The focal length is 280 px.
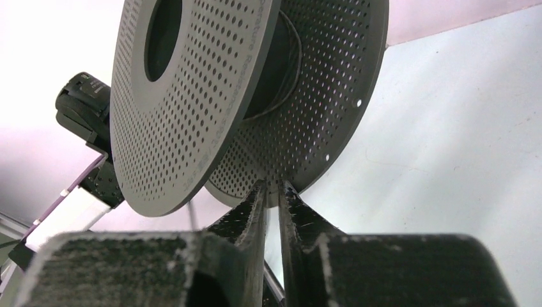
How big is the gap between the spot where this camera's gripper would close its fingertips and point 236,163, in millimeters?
43

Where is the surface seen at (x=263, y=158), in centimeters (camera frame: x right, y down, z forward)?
(-0.6, 0.2, 16.5)

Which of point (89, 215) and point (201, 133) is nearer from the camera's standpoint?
point (201, 133)

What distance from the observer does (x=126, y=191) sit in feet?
0.523

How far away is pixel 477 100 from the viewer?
46.5cm

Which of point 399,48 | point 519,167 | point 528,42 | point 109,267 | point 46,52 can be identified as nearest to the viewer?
point 109,267

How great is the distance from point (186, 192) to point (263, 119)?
77 millimetres

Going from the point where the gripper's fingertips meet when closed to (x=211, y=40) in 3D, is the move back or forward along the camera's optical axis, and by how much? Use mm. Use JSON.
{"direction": "back", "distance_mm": 46}

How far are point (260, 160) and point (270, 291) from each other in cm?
43.3

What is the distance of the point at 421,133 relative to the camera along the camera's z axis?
51.0 centimetres

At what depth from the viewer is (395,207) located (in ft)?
1.461

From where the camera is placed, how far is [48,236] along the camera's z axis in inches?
16.34

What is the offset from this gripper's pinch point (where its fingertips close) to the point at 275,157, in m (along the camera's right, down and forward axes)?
(0.002, -0.015, 0.008)

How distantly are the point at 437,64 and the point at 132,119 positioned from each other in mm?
665

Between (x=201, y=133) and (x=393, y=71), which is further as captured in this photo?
(x=393, y=71)

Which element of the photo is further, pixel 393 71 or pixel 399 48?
pixel 399 48

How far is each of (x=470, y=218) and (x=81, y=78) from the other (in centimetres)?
50.4

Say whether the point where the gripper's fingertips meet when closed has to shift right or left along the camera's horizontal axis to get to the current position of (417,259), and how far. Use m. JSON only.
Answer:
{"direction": "right", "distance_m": 0.018}

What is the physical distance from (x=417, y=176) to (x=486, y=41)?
1.093 feet

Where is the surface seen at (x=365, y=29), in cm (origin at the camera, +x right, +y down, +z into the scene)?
(4.2, -5.7, 12.5)

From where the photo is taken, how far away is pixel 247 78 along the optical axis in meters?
0.085

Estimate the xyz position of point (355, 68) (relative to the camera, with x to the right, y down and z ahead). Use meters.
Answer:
(0.038, -0.040, 0.127)

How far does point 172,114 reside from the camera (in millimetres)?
124

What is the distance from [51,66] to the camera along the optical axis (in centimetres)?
61.7

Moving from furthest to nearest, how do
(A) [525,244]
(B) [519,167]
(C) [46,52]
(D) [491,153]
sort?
(C) [46,52]
(D) [491,153]
(B) [519,167]
(A) [525,244]

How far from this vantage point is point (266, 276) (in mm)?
561
